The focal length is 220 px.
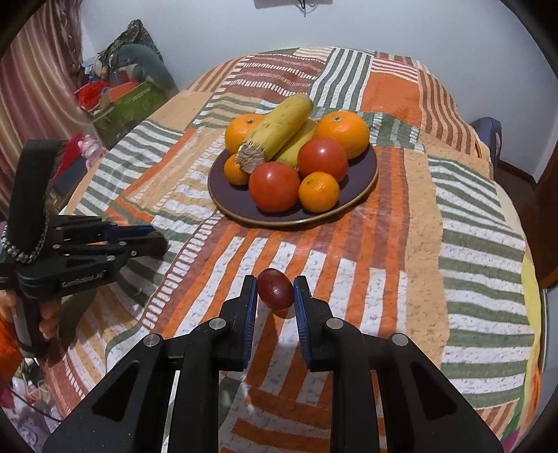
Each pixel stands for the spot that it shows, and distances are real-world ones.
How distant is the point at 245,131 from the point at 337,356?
9.16 inches

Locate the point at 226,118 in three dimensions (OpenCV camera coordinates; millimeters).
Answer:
(-83, -204, 351)

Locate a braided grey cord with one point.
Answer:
(22, 256)

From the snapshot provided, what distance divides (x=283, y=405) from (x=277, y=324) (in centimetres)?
5.5

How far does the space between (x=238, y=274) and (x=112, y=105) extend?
1478 millimetres

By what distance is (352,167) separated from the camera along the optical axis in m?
0.218

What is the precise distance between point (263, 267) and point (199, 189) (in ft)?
0.461

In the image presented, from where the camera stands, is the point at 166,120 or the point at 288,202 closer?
the point at 288,202

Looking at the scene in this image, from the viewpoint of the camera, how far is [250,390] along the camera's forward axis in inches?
4.20

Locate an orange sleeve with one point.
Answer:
(8, 343)

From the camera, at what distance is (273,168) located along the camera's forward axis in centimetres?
17.8

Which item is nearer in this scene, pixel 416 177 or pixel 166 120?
pixel 416 177

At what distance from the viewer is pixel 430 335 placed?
9.8 cm

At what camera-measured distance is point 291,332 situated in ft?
0.413

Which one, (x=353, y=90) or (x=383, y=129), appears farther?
(x=353, y=90)

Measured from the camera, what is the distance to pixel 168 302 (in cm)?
15.5

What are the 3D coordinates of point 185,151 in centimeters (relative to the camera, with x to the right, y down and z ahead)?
(-14.7, -13.4, 32.3)

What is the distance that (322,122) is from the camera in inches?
8.35

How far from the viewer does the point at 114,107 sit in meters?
0.910
